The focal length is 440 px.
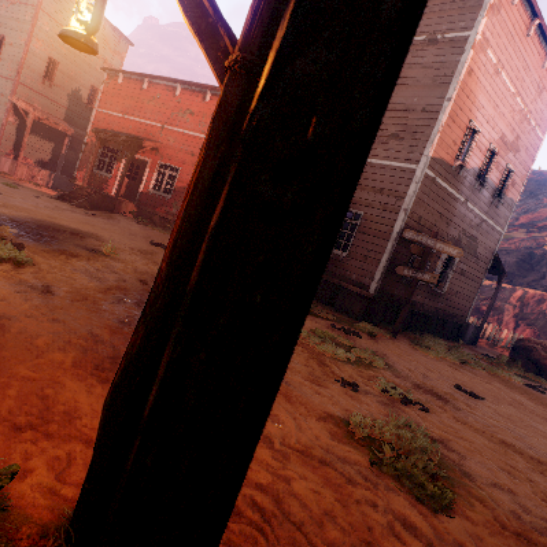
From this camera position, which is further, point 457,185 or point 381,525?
point 457,185

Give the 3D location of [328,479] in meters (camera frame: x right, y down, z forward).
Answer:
(0.42, 1.67, 3.68)

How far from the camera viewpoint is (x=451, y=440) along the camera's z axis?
603cm

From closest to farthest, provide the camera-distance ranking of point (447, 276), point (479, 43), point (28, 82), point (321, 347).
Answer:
1. point (321, 347)
2. point (479, 43)
3. point (447, 276)
4. point (28, 82)

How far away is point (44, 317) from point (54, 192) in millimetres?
20242

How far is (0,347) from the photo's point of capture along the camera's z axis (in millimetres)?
3529

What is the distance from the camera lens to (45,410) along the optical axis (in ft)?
9.66

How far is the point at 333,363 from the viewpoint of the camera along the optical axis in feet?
25.5

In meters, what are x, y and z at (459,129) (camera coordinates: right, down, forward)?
(5.65, -4.47, 14.37)

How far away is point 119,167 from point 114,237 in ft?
33.2

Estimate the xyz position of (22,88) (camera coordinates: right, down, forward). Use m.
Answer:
(-13.82, -10.18, 22.42)

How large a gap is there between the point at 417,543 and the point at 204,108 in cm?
1969

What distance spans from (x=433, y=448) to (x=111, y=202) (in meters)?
17.5

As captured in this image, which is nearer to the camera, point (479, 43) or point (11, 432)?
point (11, 432)

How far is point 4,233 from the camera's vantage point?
6.63 m

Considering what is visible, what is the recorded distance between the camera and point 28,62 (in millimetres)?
22182

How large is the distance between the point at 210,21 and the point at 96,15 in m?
0.86

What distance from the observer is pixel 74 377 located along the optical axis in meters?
3.57

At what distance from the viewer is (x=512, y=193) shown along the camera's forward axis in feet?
62.1

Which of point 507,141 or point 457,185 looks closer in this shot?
point 457,185

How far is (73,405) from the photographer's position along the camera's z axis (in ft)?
10.3

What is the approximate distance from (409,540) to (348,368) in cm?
465

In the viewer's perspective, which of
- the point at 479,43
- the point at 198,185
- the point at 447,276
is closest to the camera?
the point at 198,185
